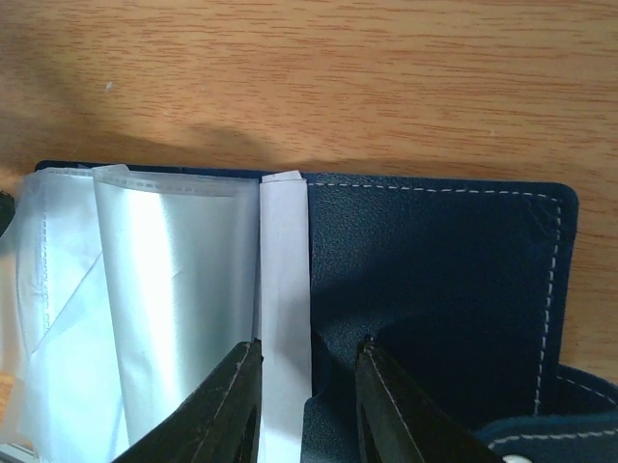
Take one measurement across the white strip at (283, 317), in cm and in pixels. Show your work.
True span: about 1.3 cm
Endpoints: (260, 317), (309, 317)
Span in the image = 309 - 260 = 49 px
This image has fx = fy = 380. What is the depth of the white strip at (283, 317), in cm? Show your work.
Depth = focal length * true span / span in the image = 380 * 1.3 / 49 = 10.1 cm
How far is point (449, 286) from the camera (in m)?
0.092
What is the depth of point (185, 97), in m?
0.115
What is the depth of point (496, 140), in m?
0.092
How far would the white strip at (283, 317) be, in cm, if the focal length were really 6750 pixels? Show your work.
Depth = focal length * true span / span in the image = 6750 * 1.3 / 49 = 179.1 cm
